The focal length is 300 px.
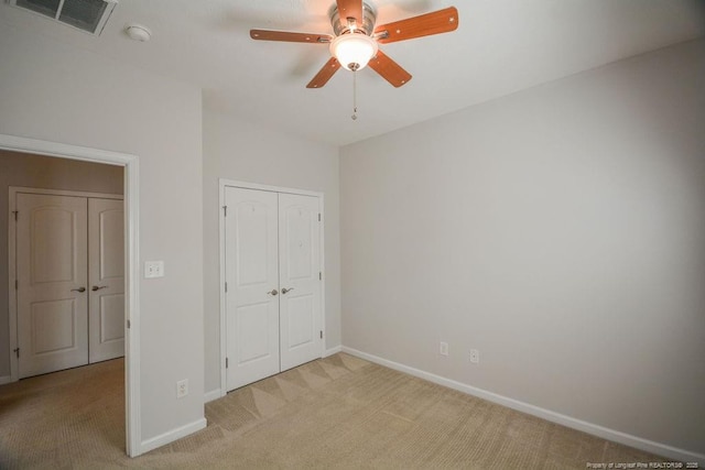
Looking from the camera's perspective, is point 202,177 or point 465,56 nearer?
point 465,56

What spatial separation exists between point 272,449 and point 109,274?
3221 millimetres

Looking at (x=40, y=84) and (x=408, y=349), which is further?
(x=408, y=349)

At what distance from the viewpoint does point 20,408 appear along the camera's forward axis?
2.66m

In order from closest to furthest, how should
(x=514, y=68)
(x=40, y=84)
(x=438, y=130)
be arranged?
(x=40, y=84)
(x=514, y=68)
(x=438, y=130)

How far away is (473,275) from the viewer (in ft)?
9.47

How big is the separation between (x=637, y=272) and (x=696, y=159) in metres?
0.79

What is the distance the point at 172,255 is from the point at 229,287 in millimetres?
856

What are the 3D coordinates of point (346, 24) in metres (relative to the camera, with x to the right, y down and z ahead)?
(-0.03, -1.01, 1.46)

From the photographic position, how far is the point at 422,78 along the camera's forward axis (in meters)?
2.37

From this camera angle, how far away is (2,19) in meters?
1.69

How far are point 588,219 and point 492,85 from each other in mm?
1292

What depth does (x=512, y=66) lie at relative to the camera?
88.0 inches

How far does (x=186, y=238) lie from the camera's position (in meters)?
2.36

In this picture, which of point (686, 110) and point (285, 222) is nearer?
point (686, 110)

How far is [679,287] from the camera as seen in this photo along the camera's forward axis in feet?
6.52

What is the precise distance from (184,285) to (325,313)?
1.94 meters

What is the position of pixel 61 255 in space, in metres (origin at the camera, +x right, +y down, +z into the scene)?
(-3.40, 0.24, 3.56)

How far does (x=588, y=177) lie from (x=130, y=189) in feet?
10.9

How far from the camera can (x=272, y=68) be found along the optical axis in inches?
87.1

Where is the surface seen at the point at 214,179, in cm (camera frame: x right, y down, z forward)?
(-133, -53, 294)

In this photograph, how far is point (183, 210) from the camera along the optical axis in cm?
234

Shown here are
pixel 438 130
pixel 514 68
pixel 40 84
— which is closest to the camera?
pixel 40 84
